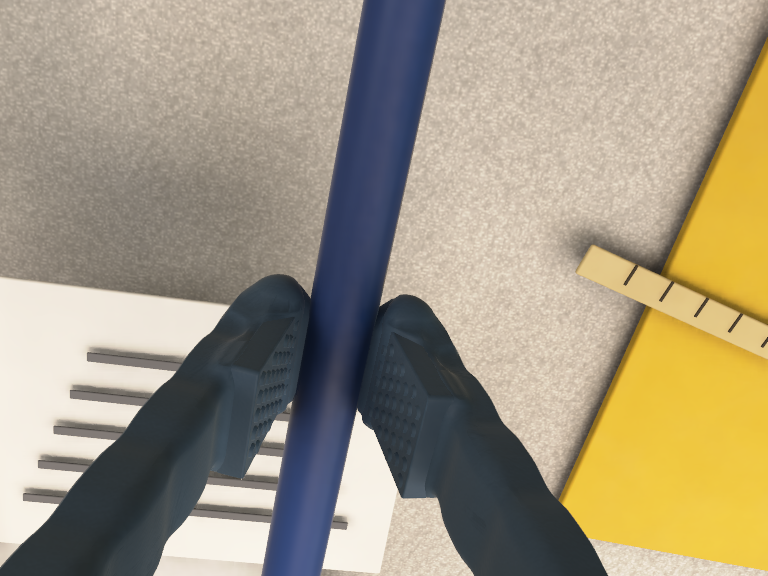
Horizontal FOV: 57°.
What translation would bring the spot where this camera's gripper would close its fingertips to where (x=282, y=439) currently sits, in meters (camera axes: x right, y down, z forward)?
(-0.031, 0.051, 0.129)

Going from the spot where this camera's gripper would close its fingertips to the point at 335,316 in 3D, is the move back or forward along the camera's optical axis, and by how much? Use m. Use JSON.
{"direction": "back", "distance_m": 0.018}

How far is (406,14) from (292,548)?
13.0 cm

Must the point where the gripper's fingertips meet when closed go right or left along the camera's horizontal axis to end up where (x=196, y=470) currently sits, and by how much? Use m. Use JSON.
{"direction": "left", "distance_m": 0.020}

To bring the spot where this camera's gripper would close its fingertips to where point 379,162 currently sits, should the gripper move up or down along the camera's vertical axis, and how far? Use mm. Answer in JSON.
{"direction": "up", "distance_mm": 39}

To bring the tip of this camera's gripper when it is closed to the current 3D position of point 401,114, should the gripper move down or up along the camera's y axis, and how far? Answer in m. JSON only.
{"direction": "up", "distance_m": 0.048}

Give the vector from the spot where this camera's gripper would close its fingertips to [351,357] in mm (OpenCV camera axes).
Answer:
(5, 2, -14)

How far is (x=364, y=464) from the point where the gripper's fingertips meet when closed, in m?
0.151

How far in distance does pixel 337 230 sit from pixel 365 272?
1.1 cm

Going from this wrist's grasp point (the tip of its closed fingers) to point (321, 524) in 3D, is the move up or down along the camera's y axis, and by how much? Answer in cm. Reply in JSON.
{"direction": "down", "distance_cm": 4.6}

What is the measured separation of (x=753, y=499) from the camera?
510 millimetres

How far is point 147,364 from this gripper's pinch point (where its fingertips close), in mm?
136

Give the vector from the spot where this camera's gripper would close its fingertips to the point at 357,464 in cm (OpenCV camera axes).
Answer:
(0.1, 6.3, 13.7)

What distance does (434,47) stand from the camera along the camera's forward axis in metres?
0.141

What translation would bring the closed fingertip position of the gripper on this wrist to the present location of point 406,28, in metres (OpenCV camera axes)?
(0.016, -0.063, -0.041)

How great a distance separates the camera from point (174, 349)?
28.6 centimetres

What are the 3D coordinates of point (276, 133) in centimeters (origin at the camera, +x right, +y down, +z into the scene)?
(-6.1, -8.7, 40.2)

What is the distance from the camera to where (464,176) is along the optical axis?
0.418 m

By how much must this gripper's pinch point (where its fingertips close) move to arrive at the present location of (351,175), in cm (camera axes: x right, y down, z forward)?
(0.6, -3.7, -3.0)
